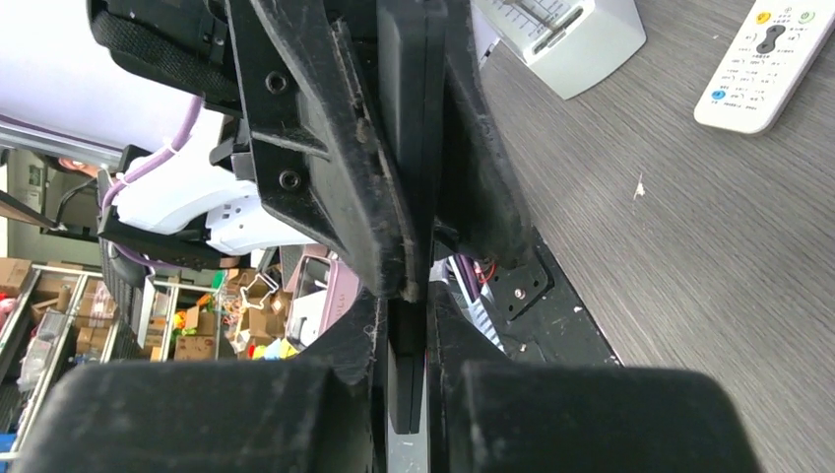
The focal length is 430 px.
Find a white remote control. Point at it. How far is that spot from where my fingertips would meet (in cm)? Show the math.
Where the fingertips would meet: pixel (411, 286), depth ≈ 14.9 cm
White remote control: pixel (763, 59), depth ≈ 27.6 cm
Ahead = object depth − fingertip depth = 27.6 − 14.9 = 12.7 cm
Right of the fingertips ≈ 22.8 cm
Down from the fingertips ≈ -13.4 cm
Distance = √(ahead² + right² + down²) = √(12.7² + 22.8² + (-13.4)²) = 29.3 cm
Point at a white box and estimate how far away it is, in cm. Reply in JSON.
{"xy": [561, 39], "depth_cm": 38.0}
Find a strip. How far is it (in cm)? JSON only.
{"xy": [406, 389], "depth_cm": 12.3}
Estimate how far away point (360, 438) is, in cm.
6.0
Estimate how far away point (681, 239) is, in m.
0.318
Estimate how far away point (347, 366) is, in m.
0.073
